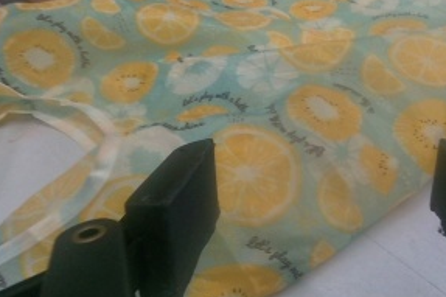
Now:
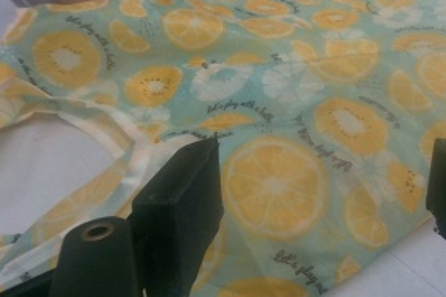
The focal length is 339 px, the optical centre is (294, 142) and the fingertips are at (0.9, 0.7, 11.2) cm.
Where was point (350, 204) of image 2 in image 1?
[323, 188]
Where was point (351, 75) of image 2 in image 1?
[326, 63]
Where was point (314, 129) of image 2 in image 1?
[287, 117]
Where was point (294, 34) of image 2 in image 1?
[270, 26]
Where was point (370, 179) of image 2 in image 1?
[343, 163]
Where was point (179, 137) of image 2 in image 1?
[150, 129]
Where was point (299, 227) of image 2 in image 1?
[271, 213]
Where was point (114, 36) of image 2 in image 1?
[87, 33]
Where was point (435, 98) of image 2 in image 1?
[409, 81]
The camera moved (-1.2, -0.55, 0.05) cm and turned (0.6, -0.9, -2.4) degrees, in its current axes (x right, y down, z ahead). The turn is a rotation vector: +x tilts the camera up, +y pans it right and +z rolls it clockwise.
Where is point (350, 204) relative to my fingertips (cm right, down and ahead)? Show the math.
Match in image 1: (323, 188)
Lens distortion: small
Corrected for the turn = (323, 188) rotated by (-0.6, 0.9, 2.4) degrees = (326, 193)
Disparity in x = 326 − 350 = -24 px
Pixels from centre = 326 − 294 = 32 px
Depth = (focal length × move right − pixels from centre × move ahead) / disparity = (339 × (-1.2) − 32 × 0.05) / (-24) = (-406.8 − 1.6) / (-24) = -408.4 / (-24) = 17.0 cm
Right of the camera = (x − centre x) × depth / focal length = (350 − 294) × 17.0 / 339 = 2.8 cm
Down from the camera = (y − centre y) × depth / focal length = (204 − 142) × 17.0 / 339 = 3.1 cm
Offset = (right, down, depth) − fingertips = (2.8, 3.1, 17.0) − (0.9, 0.7, 11.2) = (1.9, 2.4, 5.8) cm
Would closing now pinch that exact spot? no
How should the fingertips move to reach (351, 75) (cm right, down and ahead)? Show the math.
Match in image 1: (326, 63)
Lens distortion: small, but the point shifts too little to triangulate reliably
Depth ≈ 22.3 cm
Right of the camera = (x − centre x) × depth / focal length = (351 − 294) × 22.3 / 339 = 3.7 cm
Down from the camera = (y − centre y) × depth / focal length = (75 − 142) × 22.3 / 339 = -4.4 cm
Offset = (right, down, depth) − fingertips = (3.7, -4.4, 22.3) − (0.9, 0.7, 11.2) = (2.8, -5.1, 11.1) cm
Would closing now pinch that exact spot? no
